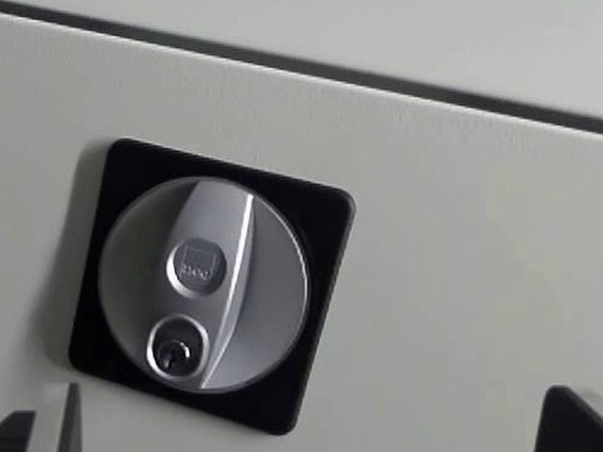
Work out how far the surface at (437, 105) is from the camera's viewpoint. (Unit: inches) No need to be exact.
11 inches
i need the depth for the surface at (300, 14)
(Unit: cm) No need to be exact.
31 centimetres
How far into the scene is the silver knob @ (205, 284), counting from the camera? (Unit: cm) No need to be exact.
28 centimetres
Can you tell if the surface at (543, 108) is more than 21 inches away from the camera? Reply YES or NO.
NO
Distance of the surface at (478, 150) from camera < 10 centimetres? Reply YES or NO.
NO
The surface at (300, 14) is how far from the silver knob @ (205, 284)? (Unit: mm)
101 millimetres
